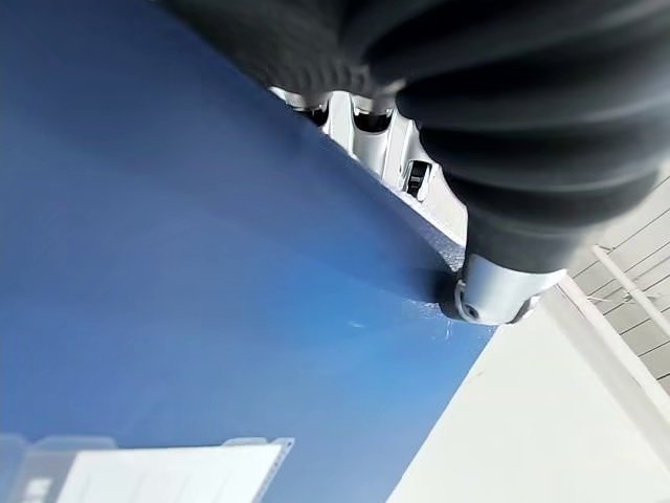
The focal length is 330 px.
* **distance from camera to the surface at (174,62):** 2.8 in.
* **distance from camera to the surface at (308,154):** 3.6 in.
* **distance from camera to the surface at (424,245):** 4.8 in.
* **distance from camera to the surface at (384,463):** 5.6 in.
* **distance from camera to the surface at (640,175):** 2.5 in.
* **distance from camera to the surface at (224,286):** 3.6 in.
